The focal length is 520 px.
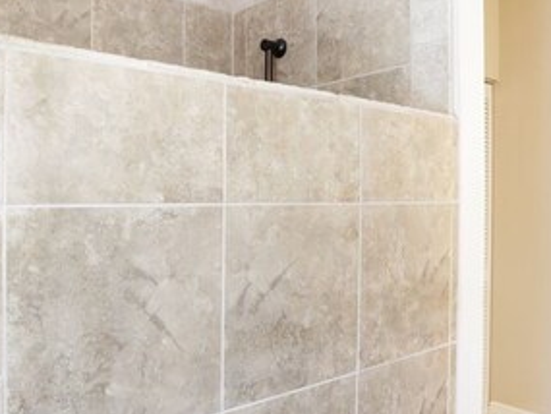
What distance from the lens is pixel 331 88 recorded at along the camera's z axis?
1719 mm

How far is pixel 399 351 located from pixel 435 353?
169 mm

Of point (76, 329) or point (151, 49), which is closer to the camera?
point (76, 329)

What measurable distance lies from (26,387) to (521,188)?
3.21m

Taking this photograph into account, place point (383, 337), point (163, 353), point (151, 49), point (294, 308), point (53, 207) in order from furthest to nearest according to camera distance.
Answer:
1. point (151, 49)
2. point (383, 337)
3. point (294, 308)
4. point (163, 353)
5. point (53, 207)

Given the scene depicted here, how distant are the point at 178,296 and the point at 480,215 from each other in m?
0.98

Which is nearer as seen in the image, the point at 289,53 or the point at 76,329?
the point at 76,329

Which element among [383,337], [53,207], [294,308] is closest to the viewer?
[53,207]

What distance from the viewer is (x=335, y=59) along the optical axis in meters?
1.72

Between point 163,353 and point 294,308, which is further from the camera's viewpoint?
point 294,308

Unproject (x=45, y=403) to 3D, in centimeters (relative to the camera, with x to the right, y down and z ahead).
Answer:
(-32, 27, 68)

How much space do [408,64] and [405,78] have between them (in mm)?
38

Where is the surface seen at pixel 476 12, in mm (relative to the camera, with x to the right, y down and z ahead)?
(532, -524, 1469)

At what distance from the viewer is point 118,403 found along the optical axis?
0.77 m

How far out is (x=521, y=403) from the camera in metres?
3.29

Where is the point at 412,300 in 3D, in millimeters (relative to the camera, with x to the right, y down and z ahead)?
(329, 232, 1322)

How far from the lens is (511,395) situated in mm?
3332

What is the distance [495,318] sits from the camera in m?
3.40

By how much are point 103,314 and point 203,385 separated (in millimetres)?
240

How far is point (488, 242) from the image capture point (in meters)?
3.39

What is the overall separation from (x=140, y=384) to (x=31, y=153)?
39 cm

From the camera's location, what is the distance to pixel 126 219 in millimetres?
771

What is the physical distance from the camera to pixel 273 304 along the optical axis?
3.28 ft
